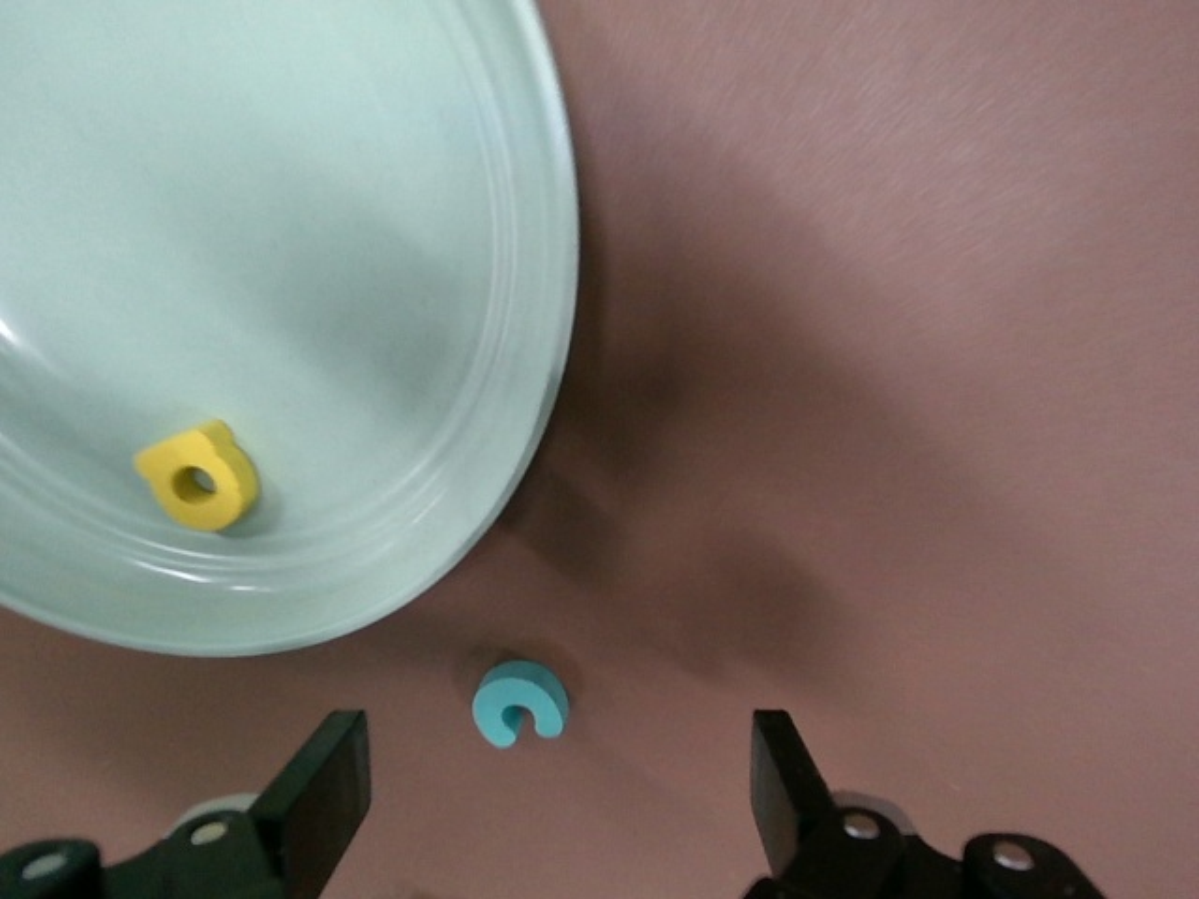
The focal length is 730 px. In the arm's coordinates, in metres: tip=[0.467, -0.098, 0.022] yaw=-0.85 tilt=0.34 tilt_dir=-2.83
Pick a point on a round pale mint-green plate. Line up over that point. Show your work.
Round pale mint-green plate: at (375, 225)
Where the gripper would land: (581, 647)
Error right in the image ≈ -0.042 m
Error up in the image ≈ 0.107 m
Image right, in the arm's axes = (cos(yaw), sin(yaw)) = (cos(-0.85), sin(-0.85)) = (0.660, -0.751)
Image up, in the arm's axes = (-sin(yaw), cos(yaw)) = (0.751, 0.660)
Move = error right × image right + error up × image up = -0.042 × (0.660, -0.751) + 0.107 × (0.751, 0.660) = (0.053, 0.102) m
Goal = tip + move = (0.467, -0.098) + (0.053, 0.102) = (0.520, 0.004) m
Length of the move = √(0.053² + 0.102²) = 0.115 m
Lined up before the move (within 0.02 m)? 0.115 ≥ 0.02, so no
